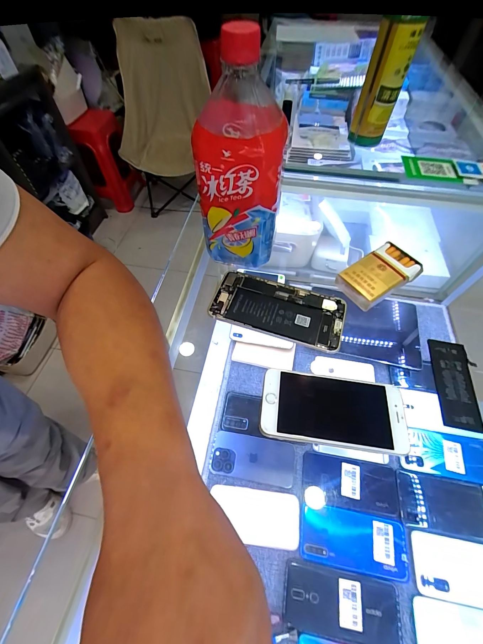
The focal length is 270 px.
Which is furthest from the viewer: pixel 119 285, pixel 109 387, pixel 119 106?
pixel 119 106

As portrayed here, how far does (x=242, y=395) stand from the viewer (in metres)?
0.54

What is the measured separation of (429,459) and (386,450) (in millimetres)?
339

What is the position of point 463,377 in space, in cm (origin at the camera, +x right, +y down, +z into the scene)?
(23.1, 5.8, 28.5)

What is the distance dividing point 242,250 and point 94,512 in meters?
1.11

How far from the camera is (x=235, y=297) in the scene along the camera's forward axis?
13.31 inches

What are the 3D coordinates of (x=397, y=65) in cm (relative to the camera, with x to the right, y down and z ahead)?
(26.3, -43.3, 46.3)

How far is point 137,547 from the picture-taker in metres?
0.15

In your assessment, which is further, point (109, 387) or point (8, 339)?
point (8, 339)

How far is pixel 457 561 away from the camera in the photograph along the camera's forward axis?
412mm

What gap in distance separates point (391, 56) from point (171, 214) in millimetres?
1567

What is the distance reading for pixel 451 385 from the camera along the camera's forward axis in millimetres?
279

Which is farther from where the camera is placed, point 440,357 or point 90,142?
point 90,142

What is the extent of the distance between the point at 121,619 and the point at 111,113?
2.19 meters

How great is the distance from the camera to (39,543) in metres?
0.98

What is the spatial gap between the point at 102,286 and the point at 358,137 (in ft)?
1.83

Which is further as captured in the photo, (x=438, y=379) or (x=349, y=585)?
(x=349, y=585)

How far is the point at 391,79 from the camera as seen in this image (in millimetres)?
464

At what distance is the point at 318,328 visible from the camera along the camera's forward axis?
0.31 m

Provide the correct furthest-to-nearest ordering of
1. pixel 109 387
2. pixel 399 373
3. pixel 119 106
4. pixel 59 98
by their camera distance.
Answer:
pixel 119 106 > pixel 59 98 > pixel 399 373 > pixel 109 387

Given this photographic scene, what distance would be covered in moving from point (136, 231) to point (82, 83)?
787 mm

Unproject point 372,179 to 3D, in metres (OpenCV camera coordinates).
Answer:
(0.233, -0.253, 0.486)

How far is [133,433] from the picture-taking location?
184 millimetres
